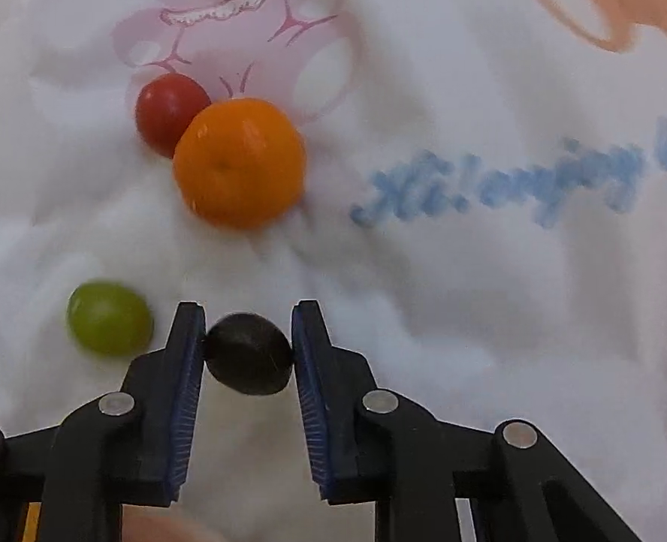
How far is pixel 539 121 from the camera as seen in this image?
5.19 inches

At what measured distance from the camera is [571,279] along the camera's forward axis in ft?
0.430

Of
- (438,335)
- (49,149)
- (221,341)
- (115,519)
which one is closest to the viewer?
(115,519)

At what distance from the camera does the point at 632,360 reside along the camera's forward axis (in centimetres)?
12.6

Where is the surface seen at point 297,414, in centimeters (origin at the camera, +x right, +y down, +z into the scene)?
(-1.1, 4.9, 15.3)

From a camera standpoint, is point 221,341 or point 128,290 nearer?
point 221,341

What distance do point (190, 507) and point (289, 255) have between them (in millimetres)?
106

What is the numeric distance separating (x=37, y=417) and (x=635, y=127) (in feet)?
0.842

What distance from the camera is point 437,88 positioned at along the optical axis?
0.455 ft

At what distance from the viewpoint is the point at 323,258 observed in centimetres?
15.2

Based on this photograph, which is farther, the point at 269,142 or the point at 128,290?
the point at 128,290

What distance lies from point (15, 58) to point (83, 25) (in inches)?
1.79

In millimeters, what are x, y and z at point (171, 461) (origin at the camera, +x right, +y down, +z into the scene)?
(-27, 34, 73)

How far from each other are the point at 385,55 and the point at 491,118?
41 mm

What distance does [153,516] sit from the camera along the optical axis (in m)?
0.151

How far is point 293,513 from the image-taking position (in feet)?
0.493

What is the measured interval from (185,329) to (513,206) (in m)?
0.100

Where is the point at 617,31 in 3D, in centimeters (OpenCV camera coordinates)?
(10.5, -7.6, 12.5)

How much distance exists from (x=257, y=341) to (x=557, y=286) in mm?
91

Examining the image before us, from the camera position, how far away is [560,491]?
0.067 meters

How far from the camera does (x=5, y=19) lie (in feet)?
0.579

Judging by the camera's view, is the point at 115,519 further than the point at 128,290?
No

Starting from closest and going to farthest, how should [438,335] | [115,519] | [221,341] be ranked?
[115,519]
[221,341]
[438,335]
